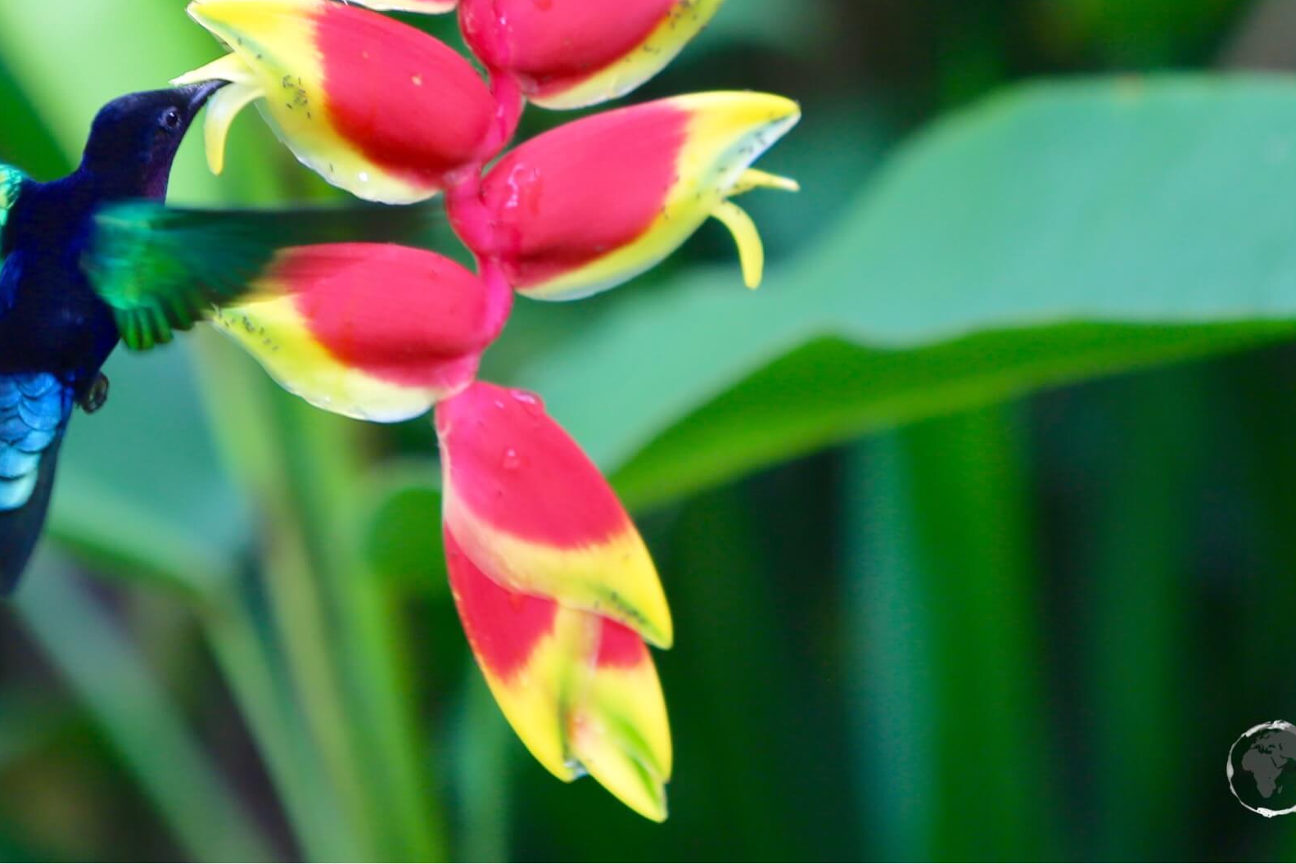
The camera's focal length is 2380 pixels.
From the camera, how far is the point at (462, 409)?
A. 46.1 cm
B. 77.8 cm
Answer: A. 46.1 cm
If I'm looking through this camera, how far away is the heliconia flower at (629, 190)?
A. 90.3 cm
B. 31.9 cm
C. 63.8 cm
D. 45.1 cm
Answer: D. 45.1 cm
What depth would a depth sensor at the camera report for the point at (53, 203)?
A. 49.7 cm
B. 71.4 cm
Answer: A. 49.7 cm
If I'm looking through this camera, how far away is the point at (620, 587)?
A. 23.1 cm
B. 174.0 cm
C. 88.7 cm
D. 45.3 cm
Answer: D. 45.3 cm
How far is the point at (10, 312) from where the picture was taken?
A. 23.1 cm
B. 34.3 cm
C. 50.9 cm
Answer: C. 50.9 cm
